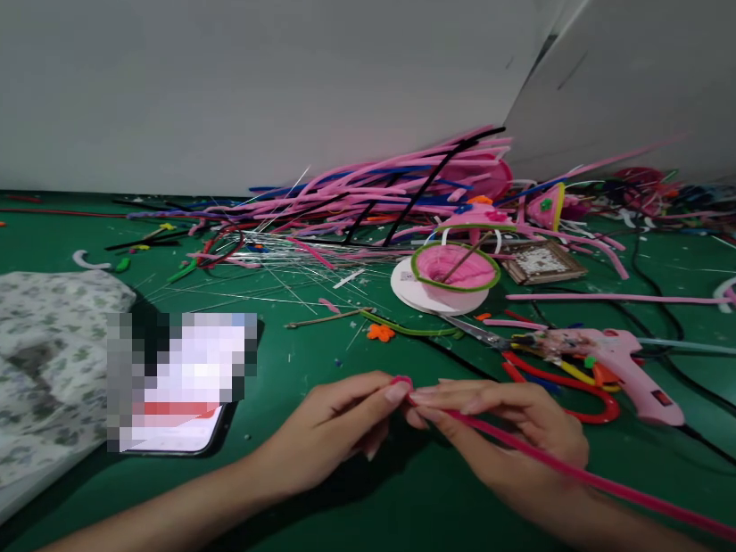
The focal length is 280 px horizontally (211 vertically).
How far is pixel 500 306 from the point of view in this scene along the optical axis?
34.4 cm

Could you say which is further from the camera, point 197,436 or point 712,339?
point 712,339

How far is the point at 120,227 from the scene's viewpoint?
16.50 inches

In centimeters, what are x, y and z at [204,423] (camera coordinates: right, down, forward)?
(-13.4, 16.1, 21.6)

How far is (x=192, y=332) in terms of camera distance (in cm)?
30.5

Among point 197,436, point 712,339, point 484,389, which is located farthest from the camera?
point 712,339

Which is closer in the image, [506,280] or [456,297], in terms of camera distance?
[456,297]

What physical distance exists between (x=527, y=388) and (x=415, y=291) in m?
0.199

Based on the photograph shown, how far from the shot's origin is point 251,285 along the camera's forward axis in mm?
344

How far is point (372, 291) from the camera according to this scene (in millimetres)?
348

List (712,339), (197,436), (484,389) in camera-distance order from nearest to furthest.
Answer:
(484,389) < (197,436) < (712,339)

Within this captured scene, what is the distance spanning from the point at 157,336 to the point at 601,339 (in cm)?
44.1

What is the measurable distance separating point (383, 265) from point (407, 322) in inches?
4.51

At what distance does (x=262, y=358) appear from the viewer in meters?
0.274

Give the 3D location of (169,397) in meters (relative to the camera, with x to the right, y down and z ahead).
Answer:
(-0.210, 0.170, 0.278)

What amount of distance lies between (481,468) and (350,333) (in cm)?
18.0

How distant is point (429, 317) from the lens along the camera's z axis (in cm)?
31.8

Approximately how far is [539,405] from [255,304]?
0.939ft

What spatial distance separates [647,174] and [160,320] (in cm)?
87.0

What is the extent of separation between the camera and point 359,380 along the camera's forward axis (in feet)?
0.615

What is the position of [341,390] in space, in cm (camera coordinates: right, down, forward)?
(-1.8, 10.3, 18.2)

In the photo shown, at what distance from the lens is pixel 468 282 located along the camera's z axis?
333 mm

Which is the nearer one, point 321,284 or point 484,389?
point 484,389
